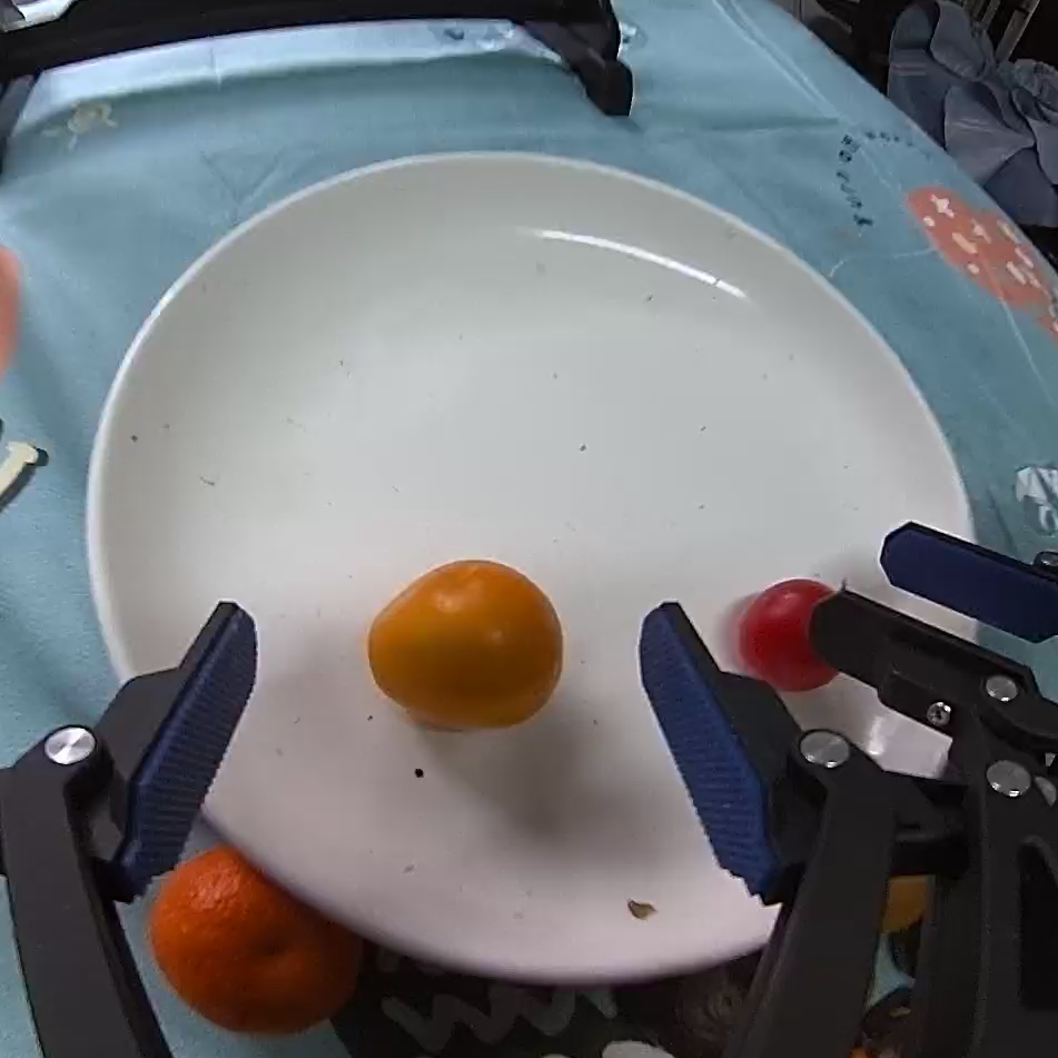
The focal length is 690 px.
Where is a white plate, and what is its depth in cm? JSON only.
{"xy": [565, 373], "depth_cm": 22.0}
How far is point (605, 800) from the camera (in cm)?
14.4
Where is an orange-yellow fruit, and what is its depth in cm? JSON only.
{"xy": [466, 649], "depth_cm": 13.0}
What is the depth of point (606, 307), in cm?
24.0
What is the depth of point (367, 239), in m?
0.224
